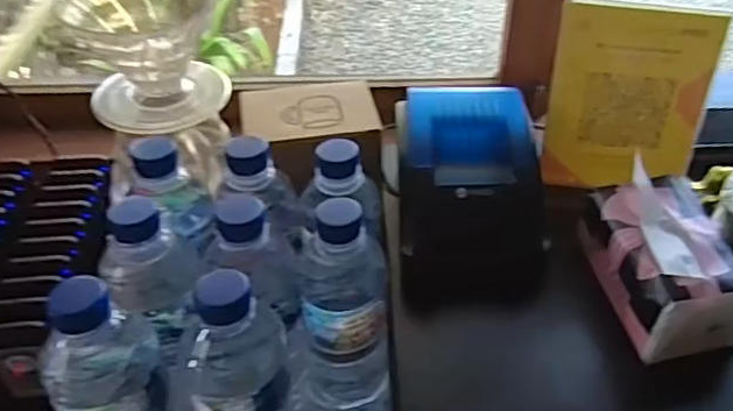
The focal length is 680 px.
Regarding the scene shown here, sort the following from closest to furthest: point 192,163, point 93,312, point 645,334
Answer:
point 93,312, point 645,334, point 192,163

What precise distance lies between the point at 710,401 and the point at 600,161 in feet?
0.788

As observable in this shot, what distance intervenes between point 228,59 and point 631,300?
2125 millimetres

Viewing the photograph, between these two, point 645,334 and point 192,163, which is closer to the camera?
point 645,334

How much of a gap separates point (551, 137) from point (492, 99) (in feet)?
0.252

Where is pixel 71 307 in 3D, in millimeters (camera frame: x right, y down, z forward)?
(-161, 55, 429)

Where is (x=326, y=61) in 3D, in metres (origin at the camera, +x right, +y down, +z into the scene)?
(-0.152, -0.611, 2.871)

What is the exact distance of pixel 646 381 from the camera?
55.3 cm

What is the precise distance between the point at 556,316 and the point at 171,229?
1.074 ft

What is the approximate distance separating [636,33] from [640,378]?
294mm

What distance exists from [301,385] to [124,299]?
0.526 feet

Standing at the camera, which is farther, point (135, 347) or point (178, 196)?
point (178, 196)

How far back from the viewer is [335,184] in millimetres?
536

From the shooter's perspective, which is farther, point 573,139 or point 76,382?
point 573,139

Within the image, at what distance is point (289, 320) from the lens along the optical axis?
0.549 metres

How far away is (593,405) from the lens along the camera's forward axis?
0.552 metres

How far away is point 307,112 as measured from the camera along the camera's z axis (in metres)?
0.611

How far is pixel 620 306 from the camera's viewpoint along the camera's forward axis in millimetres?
540

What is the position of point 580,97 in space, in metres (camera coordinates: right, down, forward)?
(0.200, -0.101, 0.601)

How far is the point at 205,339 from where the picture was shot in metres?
0.452

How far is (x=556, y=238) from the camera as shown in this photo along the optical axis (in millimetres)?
620

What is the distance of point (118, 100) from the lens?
60.1 centimetres

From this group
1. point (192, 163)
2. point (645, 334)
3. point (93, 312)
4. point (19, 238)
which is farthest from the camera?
point (19, 238)
